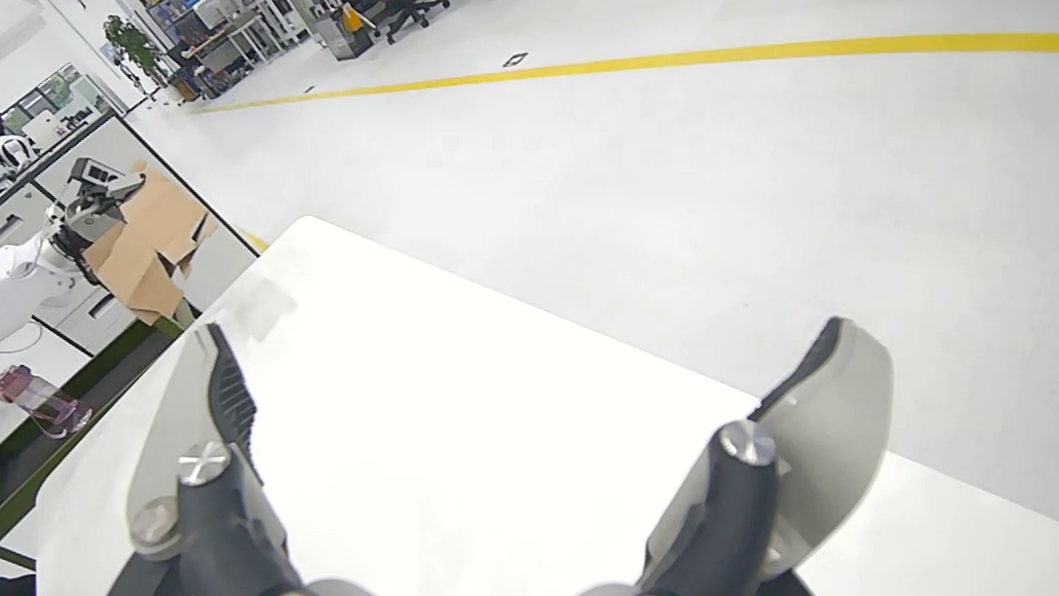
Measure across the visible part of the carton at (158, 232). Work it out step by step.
True size ~ 17.3 cm
Edges: (121, 301), (183, 189)
Apparent size = sqrt((183 - 121)**2 + (301 - 189)**2) = 128 px
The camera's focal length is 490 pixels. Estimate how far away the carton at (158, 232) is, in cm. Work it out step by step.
Distance from the camera = focal length * true size / apparent size = 490 * 17.3 / 128 = 66.2 cm
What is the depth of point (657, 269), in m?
1.253
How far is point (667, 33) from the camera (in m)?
2.110
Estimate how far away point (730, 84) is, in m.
1.654
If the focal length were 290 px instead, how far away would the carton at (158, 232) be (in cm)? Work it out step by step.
Distance from the camera = focal length * true size / apparent size = 290 * 17.3 / 128 = 39.2 cm
